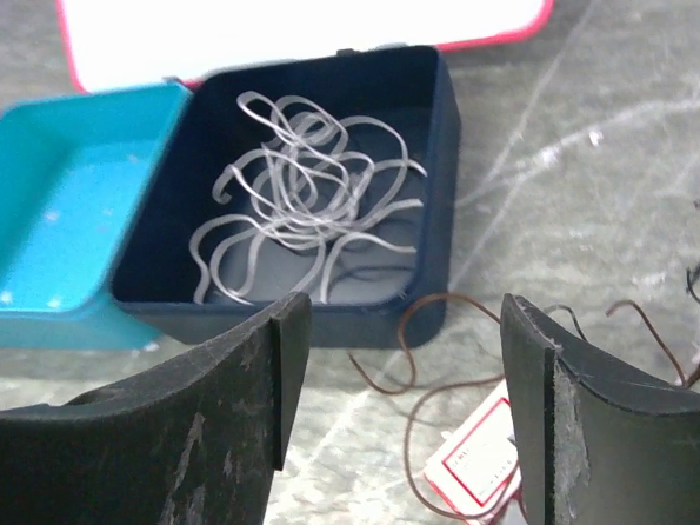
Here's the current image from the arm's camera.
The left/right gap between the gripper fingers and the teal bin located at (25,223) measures 12.7 inches to the left.
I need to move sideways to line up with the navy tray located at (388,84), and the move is 0.8 inches to the left.
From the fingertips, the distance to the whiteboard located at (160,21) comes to 15.5 inches.
